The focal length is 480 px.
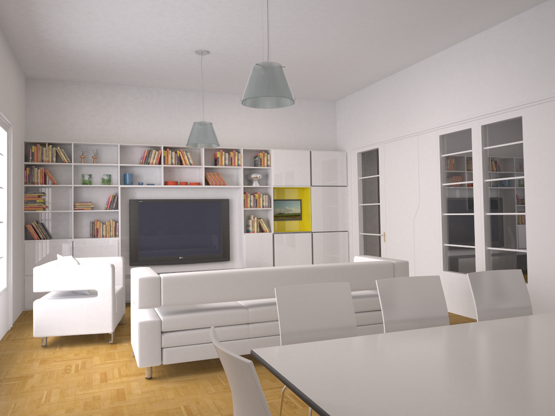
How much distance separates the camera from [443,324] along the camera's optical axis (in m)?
3.01

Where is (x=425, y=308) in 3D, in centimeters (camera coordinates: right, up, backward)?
(93, -69, -301)

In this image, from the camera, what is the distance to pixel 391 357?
2.05 m

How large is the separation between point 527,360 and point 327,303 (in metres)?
1.11

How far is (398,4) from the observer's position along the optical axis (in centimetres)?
500

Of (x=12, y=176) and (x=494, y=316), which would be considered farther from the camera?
(x=12, y=176)

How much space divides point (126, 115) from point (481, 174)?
18.0 feet

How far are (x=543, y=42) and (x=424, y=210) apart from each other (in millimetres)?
2659

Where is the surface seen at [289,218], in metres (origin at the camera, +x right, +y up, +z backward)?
(0.21, -0.38, -8.79)

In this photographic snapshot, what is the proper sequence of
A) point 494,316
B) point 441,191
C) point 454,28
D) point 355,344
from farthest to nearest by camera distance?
point 441,191, point 454,28, point 494,316, point 355,344

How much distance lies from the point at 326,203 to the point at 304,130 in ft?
4.83

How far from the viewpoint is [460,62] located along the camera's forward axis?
20.2 ft

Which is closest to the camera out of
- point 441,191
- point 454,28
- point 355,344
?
point 355,344

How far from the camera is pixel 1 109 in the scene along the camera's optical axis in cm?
540

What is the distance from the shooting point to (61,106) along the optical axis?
24.9 feet

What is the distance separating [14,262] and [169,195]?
8.45 ft

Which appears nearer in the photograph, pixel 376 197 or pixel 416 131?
pixel 416 131

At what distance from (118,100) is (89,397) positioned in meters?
5.44

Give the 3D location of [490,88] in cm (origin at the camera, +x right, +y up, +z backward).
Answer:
(252, 130, -569)

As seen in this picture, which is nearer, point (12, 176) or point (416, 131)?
point (12, 176)

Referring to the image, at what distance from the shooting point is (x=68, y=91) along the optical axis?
300 inches

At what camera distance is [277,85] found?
12.3 feet

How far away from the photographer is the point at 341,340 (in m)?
2.32
